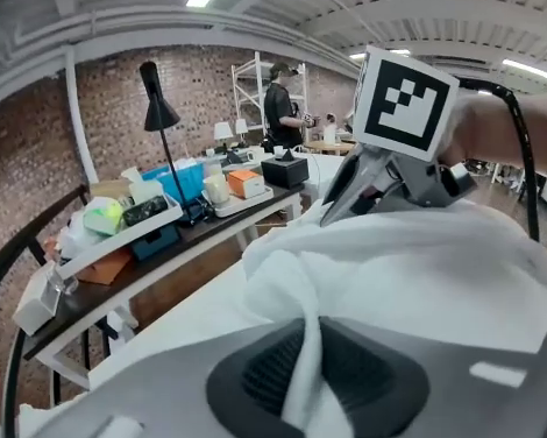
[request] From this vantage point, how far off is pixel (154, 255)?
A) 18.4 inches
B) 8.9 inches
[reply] A
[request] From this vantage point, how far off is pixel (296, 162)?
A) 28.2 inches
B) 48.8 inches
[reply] A
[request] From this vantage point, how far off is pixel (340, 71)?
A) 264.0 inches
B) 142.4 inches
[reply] B
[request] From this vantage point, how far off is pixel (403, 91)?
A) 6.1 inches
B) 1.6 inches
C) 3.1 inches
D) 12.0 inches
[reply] C
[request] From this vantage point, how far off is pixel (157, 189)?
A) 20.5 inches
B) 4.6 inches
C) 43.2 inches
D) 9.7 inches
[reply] A
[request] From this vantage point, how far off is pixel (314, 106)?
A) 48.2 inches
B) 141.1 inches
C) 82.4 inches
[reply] B
